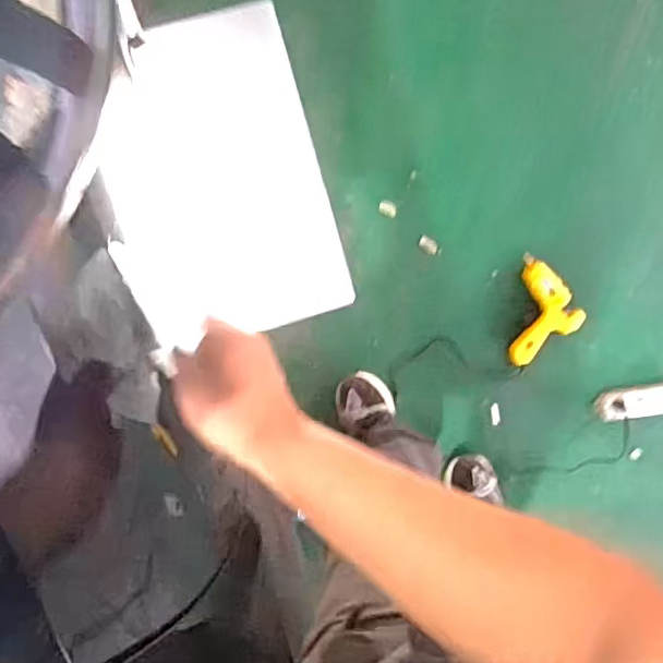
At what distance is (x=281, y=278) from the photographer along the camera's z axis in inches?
32.92

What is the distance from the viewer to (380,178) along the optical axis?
119.2cm

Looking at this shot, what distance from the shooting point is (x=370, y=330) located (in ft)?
4.082

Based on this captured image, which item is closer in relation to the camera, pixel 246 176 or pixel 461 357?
pixel 246 176

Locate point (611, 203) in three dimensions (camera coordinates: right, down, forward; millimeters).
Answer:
(574, -263, 1260)

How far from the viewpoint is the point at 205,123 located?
2.560ft

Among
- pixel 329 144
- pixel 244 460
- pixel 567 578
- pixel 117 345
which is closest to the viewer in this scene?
pixel 567 578

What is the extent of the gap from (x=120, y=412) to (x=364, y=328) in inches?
30.65

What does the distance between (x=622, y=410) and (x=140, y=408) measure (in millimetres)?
1015

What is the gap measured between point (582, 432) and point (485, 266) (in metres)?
0.386

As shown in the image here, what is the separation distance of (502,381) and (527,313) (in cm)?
14.7

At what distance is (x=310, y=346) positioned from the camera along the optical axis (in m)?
1.245

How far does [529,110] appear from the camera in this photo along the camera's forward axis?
1.183 m

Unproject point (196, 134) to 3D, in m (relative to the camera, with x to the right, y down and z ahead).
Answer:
(-0.171, -0.250, 0.780)

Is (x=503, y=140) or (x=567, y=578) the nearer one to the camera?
(x=567, y=578)

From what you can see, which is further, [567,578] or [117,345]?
[117,345]

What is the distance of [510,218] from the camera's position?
1.175m

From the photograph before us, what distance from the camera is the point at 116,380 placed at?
49.7 cm

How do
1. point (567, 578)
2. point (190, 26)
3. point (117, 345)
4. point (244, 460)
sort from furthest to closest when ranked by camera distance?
point (190, 26)
point (117, 345)
point (244, 460)
point (567, 578)

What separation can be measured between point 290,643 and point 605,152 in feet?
3.543

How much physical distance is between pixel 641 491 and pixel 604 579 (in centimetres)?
110.8

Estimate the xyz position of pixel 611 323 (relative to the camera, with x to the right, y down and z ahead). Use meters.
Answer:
(0.595, -0.017, 1.305)

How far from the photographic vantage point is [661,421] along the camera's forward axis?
1.276 meters
